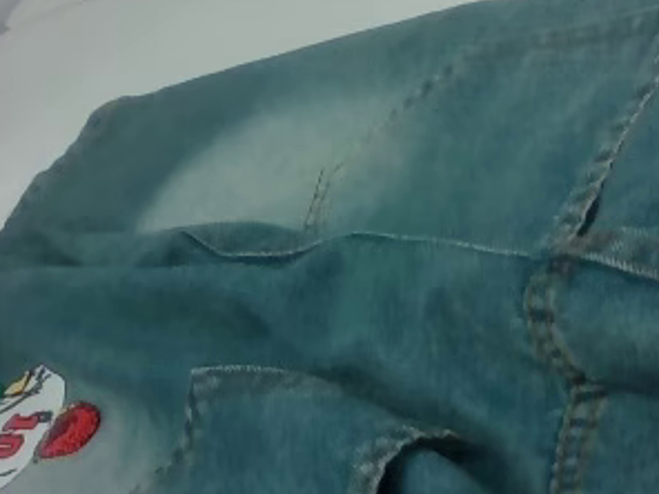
<question>Quick one: depth of the point at (566, 65), in mm? A rough figure will do. Spell it out.</question>
<answer>four hundred fifteen millimetres</answer>
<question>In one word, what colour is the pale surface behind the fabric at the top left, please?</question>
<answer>Grey</answer>
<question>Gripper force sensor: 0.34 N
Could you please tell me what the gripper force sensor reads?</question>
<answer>0.34 N</answer>
<question>Next: the point at (466, 343) or the point at (499, 58), which is closer to the camera?</question>
<answer>the point at (466, 343)</answer>
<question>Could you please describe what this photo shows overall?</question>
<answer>The photo shows a close view of a denim garment with visible seams and faded patches, lying against a pale surface. It is somewhat rumpled, with folds running across it. Part of a colourful embroidered patch can be seen at the lower left.</answer>
